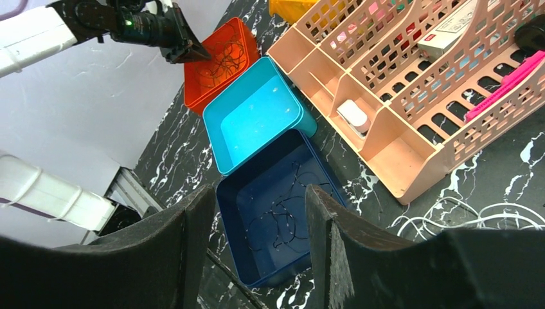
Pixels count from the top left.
* **the peach file rack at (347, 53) sideways distance from gripper:** Right: 13.6 cm.
* **forward reach from fingertips to the dark blue tray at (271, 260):** 7.4 cm.
* **TCP lateral offset to the dark blue tray:** Right: 0.6 cm.
* **lens-to-peach file rack distance:** 46.3 cm.
